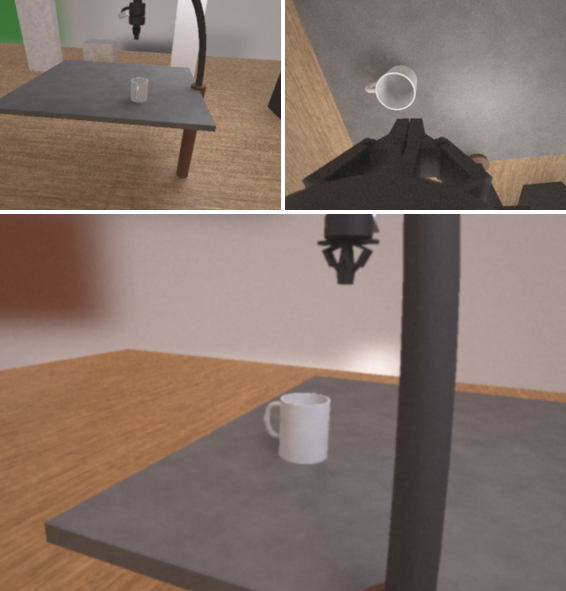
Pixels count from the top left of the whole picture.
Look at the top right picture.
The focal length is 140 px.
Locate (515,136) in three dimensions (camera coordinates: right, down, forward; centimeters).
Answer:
(31.1, 11.0, 47.4)

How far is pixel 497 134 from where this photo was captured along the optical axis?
46.8cm

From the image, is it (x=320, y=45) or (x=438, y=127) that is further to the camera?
(x=438, y=127)

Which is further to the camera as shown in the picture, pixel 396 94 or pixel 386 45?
pixel 396 94

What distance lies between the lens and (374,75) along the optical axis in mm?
375

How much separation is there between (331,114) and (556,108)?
1.47 meters

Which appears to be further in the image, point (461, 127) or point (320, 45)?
point (461, 127)

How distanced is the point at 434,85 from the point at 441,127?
0.15m

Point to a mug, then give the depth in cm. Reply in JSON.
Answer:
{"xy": [395, 88], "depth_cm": 38.8}

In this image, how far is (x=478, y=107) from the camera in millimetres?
424

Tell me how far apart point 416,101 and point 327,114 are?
3.800 ft

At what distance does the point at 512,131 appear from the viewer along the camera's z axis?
466 mm

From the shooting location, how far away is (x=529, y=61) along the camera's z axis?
37.1 cm

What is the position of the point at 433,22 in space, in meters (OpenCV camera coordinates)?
(0.018, -0.196, 0.328)

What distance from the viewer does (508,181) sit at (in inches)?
64.50

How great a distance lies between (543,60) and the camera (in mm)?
371

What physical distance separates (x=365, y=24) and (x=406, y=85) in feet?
0.56

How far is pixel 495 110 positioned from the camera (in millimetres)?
430
